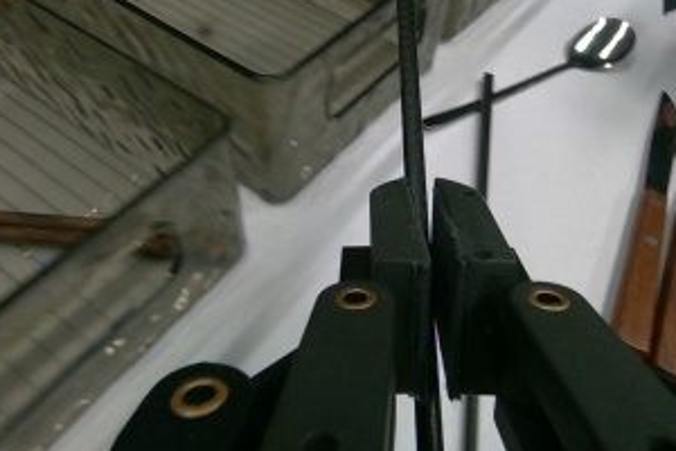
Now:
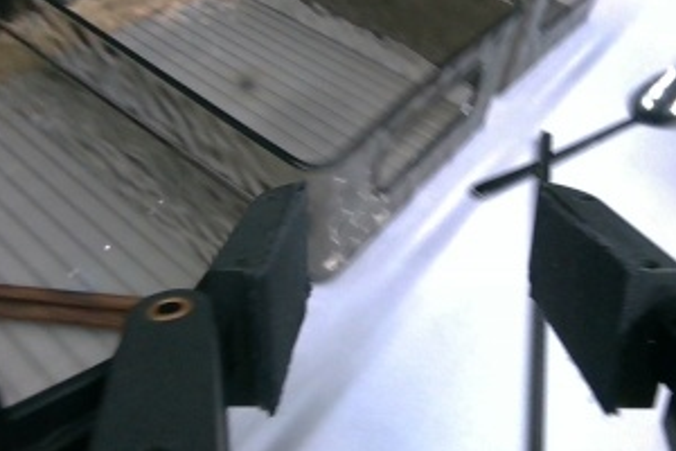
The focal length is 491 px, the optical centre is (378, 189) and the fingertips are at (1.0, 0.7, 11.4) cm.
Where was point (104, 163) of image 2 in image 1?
[67, 98]
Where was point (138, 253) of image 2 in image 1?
[104, 180]
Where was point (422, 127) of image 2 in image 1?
[371, 67]
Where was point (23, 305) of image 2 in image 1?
out of view
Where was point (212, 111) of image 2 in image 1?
[174, 34]
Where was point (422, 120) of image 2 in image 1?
[371, 61]
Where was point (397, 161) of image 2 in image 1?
[349, 94]
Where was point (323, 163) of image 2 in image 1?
[277, 74]
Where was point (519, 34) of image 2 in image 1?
out of view
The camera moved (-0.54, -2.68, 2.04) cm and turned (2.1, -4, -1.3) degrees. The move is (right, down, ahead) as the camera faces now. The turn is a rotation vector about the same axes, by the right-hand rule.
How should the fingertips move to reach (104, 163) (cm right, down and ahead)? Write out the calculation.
Same point in image 1: (67, 98)
Lens distortion: small
Corrected for the turn = (67, 98) rotated by (-2.1, 4, 1.3) degrees = (117, 113)
Disparity in y = 113 − 163 = -50 px
Pixels from centre = 113 − 189 = -76 px
Depth = (focal length × move down − pixels from centre × move ahead) / disparity = (491 × (-2.68) − (-76) × 2.04) / (-50) = (-1315.88 − (-155.04)) / (-50) = -1160.84 / (-50) = 23.2 cm
Right of the camera ≈ -13.1 cm
Down from the camera ≈ -1.3 cm
Offset = (right, down, depth) − fingertips = (-13.1, -1.3, 23.2) − (1.0, 0.7, 11.4) = (-14.1, -2.0, 11.8) cm
Between the fingers? no
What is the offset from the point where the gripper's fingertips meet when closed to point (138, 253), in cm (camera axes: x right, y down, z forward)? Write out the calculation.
Same point in image 1: (104, 180)
Lens distortion: small
Corrected for the turn = (104, 180) rotated by (-2.1, 4, 1.3) degrees = (147, 192)
Disparity in y = 192 − 253 = -61 px
Pixels from centre = 192 − 189 = 3 px
Depth = (focal length × move down − pixels from centre × move ahead) / disparity = (491 × (-2.68) − 3 × 2.04) / (-61) = (-1315.88 − 6.12) / (-61) = -1322 / (-61) = 21.7 cm
Right of the camera = (x − centre x) × depth / focal length = (138 − 378) × 21.7 / 491 = -10.6 cm
Down from the camera = (y − centre y) × depth / focal length = (253 − 189) × 21.7 / 491 = 2.8 cm
Offset = (right, down, depth) − fingertips = (-10.6, 2.8, 21.7) − (1.0, 0.7, 11.4) = (-11.6, 2.1, 10.3) cm
Between the fingers? no
